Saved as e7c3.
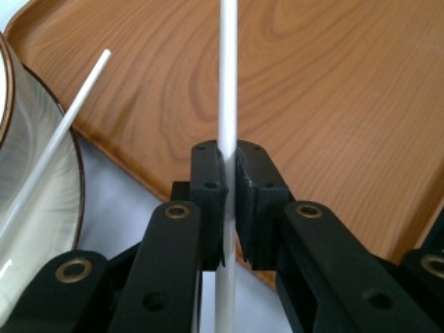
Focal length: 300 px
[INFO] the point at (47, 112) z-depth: 15.1 centimetres
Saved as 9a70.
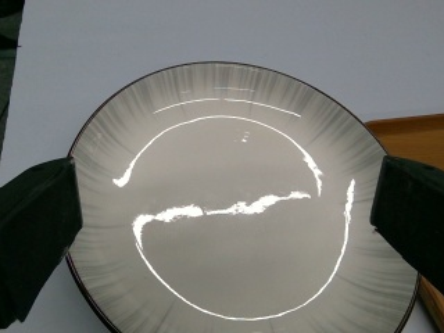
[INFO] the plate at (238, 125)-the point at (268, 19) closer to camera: The plate at (238, 125)
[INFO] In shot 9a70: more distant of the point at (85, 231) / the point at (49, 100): The point at (49, 100)
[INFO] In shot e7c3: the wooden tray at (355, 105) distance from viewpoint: 19.9 centimetres
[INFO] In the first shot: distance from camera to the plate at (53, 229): 15.1 centimetres
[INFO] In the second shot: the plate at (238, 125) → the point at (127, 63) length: 10.4 centimetres
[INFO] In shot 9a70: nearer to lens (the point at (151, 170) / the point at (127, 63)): The point at (151, 170)
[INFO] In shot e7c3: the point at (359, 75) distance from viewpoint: 20.4 centimetres
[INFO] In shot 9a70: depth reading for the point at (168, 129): 19.3 centimetres
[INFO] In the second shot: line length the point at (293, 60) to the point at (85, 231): 22.2 centimetres
